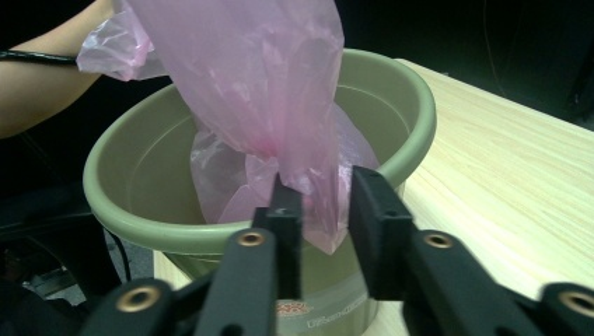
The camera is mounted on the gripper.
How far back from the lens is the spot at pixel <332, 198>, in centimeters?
9.8 centimeters, roughly.

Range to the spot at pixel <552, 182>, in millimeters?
361 millimeters from the camera.

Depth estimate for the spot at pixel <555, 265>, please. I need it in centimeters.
Maybe 28.5 centimeters.

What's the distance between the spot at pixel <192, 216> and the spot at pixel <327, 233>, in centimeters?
~18.9 centimeters

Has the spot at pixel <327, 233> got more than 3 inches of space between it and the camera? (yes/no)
yes

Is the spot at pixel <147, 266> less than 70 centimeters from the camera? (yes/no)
no

